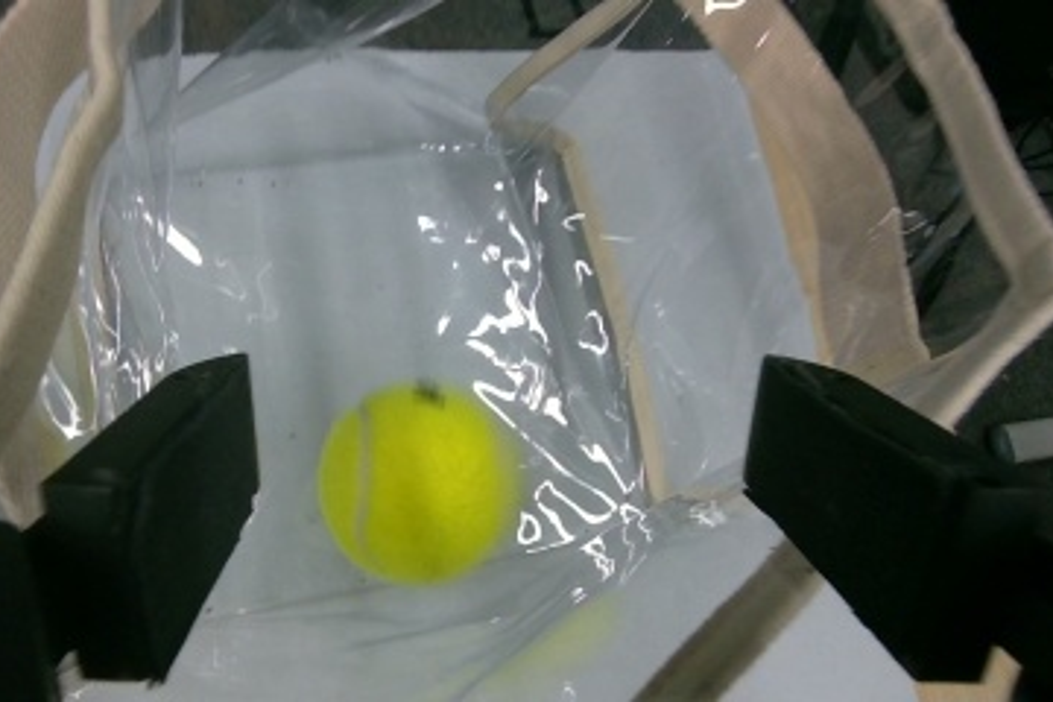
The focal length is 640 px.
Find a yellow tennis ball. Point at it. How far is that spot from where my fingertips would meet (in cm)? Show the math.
Where the fingertips would meet: pixel (499, 387), depth ≈ 11.2 cm
Yellow tennis ball: pixel (416, 478), depth ≈ 27.5 cm
Forward = object depth - fingertip depth = 27.5 - 11.2 = 16.3 cm
Right of the fingertips ≈ -2.3 cm
Down from the fingertips ≈ 4.9 cm
Distance = sqrt(forward^2 + right^2 + down^2) = sqrt(16.3^2 + (-2.3)^2 + 4.9^2) = 17.2 cm
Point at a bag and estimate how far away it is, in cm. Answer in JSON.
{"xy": [314, 250], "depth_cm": 30.9}
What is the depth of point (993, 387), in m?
1.168
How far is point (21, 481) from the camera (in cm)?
9.9
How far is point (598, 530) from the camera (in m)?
0.304
